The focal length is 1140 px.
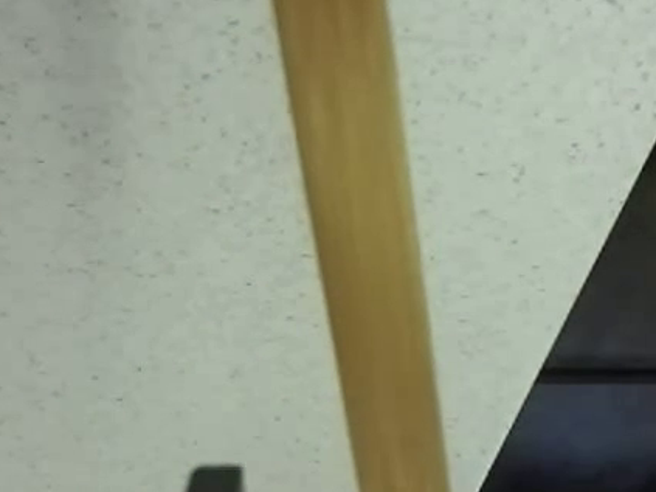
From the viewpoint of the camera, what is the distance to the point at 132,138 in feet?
1.048

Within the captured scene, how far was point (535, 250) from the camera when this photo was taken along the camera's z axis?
36.1 centimetres

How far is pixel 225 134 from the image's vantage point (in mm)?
320

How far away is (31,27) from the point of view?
0.290 metres

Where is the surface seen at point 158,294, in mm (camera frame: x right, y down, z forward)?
(-55, 16, 372)

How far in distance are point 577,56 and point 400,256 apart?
17.8 cm

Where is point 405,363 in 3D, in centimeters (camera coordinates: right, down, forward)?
(1.0, 1.5, 14.6)

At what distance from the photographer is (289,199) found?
0.340m

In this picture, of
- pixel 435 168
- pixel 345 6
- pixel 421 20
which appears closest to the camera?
pixel 345 6

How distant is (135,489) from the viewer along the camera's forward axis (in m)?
0.468

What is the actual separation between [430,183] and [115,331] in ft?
0.401

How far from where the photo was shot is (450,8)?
292 mm

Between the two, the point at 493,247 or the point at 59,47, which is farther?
the point at 493,247

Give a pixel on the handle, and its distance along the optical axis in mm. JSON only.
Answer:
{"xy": [352, 211], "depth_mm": 141}

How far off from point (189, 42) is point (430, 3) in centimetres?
6.1

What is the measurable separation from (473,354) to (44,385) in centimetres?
15.5

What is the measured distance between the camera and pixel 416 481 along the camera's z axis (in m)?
0.151

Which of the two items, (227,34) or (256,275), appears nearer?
(227,34)
